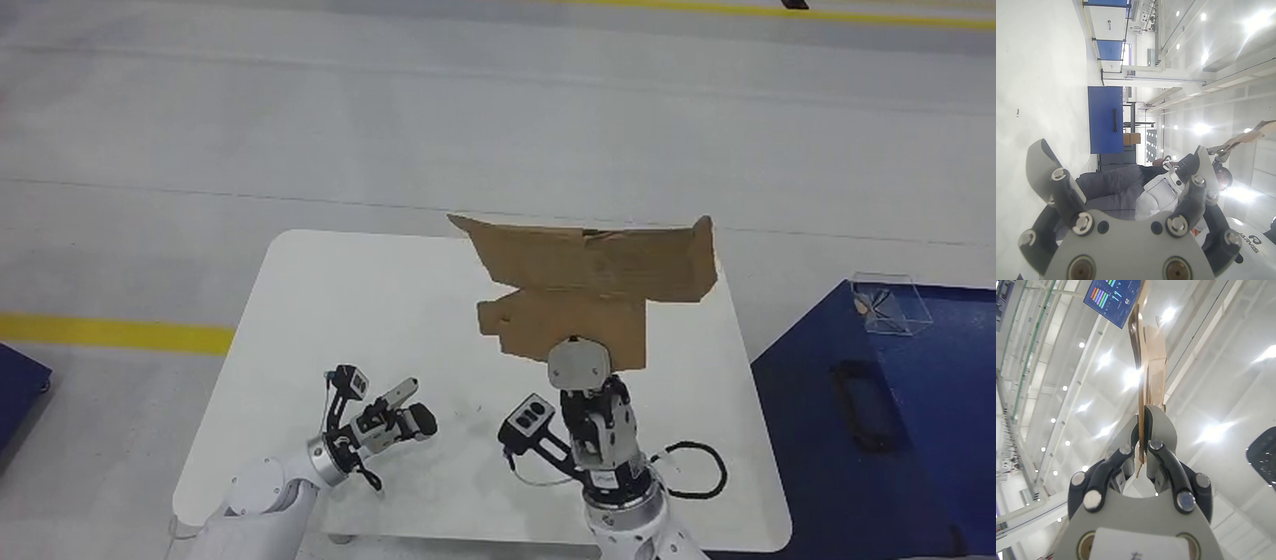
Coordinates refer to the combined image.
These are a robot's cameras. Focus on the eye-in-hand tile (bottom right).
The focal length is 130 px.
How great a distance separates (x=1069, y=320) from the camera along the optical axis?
13.852 feet

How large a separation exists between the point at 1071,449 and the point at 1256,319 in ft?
24.851

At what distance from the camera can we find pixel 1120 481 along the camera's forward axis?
0.085 meters

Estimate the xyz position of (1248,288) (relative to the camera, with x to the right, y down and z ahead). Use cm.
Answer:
(300.0, -350.7, 284.2)

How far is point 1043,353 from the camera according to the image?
4.738m

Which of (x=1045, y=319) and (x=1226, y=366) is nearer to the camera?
(x=1226, y=366)

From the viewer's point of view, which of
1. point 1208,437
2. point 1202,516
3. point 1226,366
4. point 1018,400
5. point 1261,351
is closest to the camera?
point 1202,516

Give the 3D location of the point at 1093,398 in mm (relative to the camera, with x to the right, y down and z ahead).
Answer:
(-1615, -856, 5070)

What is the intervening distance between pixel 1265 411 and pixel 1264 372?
95.4cm

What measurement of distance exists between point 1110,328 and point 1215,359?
11.822 feet

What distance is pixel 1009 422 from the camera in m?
5.080

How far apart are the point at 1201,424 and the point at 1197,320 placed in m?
3.322

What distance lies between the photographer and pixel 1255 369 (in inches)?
119.63

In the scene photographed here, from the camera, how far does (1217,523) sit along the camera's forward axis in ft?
13.110

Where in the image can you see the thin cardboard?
(1154, 370)

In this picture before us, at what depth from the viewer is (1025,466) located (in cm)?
515.4

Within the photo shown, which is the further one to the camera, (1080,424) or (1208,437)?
(1080,424)

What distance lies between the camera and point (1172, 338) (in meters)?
4.220
